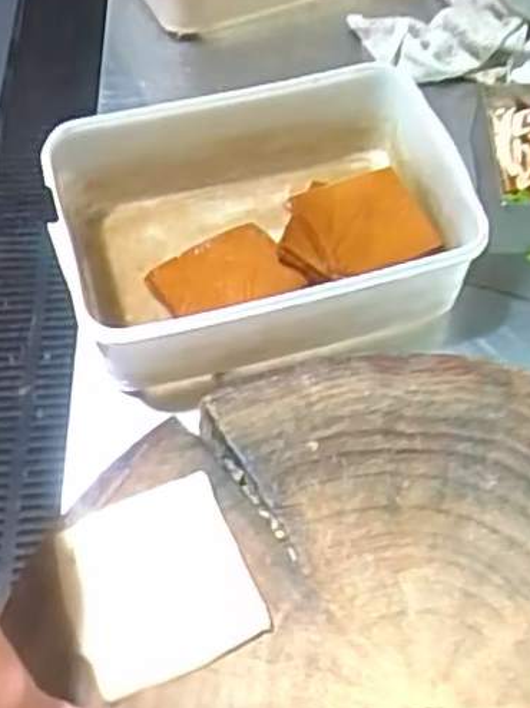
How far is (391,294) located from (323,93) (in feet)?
0.623

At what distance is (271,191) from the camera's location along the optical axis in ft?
2.483

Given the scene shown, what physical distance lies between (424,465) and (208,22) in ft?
1.811

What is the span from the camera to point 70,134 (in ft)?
2.185

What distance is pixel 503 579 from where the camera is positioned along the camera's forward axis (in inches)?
19.02

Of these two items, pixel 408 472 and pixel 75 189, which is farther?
pixel 75 189

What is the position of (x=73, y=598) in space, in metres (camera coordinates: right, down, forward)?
(-0.104, 0.133, 0.473)

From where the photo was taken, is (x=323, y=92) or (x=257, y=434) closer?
(x=257, y=434)

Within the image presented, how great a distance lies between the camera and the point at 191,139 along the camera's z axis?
0.709 metres

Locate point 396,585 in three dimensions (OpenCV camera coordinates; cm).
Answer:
(7.3, 12.9, 48.3)

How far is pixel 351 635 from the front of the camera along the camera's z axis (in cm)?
46.8

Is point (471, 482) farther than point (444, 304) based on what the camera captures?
No

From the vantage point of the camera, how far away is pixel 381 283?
0.597 metres

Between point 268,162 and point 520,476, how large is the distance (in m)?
0.366

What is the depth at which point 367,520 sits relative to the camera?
50.1cm

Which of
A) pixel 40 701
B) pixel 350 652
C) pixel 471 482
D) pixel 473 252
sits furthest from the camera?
pixel 473 252

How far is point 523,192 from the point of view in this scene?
1.988ft

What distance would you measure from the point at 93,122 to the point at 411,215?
10.12 inches

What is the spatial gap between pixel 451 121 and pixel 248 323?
15.48 inches

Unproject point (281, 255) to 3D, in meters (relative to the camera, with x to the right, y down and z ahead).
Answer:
(0.013, -0.076, 0.680)

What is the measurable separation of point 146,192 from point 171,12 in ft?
0.784

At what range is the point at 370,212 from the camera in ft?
2.330

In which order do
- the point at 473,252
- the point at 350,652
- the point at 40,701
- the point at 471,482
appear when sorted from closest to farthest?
the point at 40,701 → the point at 350,652 → the point at 471,482 → the point at 473,252
